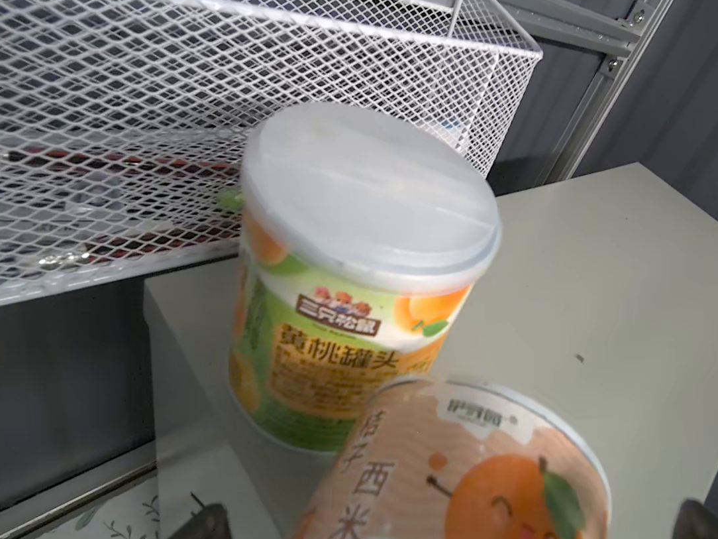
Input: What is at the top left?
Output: It is a white metal mesh basket.
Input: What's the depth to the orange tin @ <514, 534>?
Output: 7.7 cm
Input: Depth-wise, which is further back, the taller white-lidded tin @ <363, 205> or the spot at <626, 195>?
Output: the spot at <626, 195>
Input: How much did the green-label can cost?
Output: I can't tell its price from the photo.
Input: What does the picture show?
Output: Two cans with fruit-themed labels, one with a whitish lid, are on or above a pale surface beside a white mesh basket.
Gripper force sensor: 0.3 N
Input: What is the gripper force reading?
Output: The gripper force reading is 0.3 N.
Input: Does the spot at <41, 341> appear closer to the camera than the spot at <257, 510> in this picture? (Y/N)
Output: N
